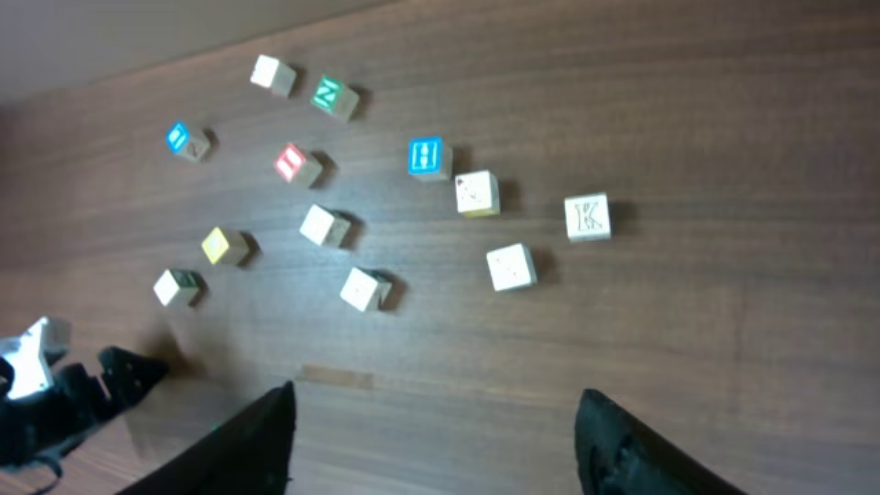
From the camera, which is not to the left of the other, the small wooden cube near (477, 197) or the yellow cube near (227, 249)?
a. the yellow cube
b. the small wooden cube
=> b
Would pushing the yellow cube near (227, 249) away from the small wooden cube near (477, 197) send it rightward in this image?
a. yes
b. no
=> b
